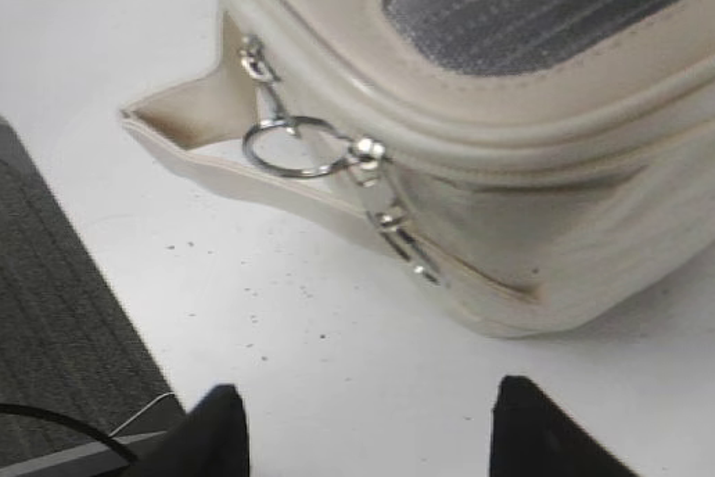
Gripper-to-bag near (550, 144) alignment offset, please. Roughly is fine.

Right 32 mm / up 48 mm

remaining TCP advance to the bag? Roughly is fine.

Roughly 18 mm

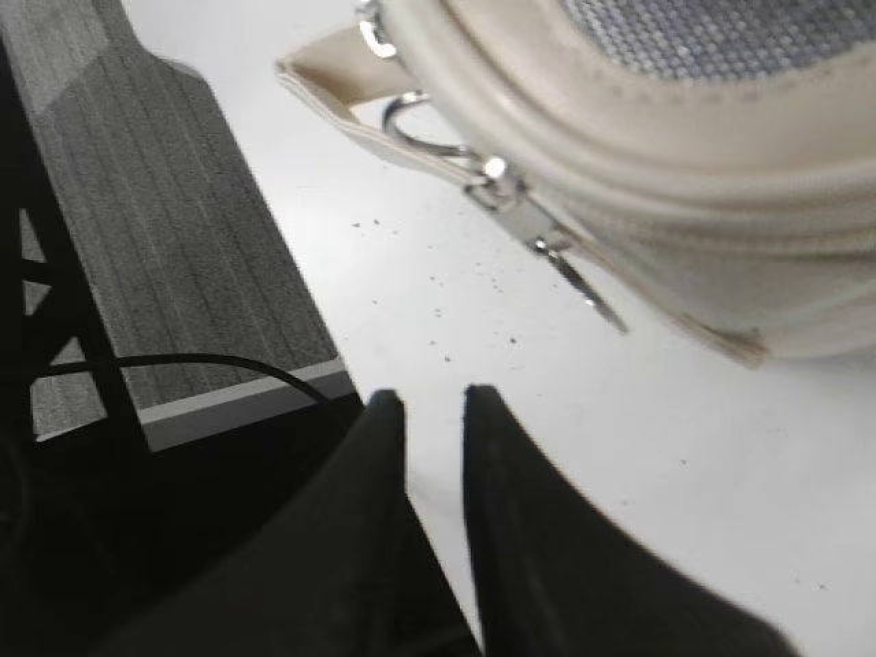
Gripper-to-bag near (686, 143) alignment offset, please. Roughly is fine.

Right 26 mm / up 59 mm

